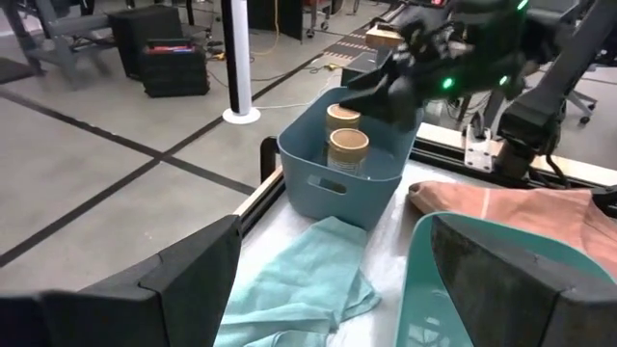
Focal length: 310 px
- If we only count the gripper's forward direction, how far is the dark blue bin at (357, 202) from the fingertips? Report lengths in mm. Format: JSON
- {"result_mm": 305}
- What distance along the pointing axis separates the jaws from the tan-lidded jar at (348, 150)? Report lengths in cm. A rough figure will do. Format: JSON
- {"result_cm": 36}
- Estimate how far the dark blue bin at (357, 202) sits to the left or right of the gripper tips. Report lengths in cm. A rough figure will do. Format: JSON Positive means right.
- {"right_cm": 5}
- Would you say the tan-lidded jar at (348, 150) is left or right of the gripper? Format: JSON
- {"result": "right"}
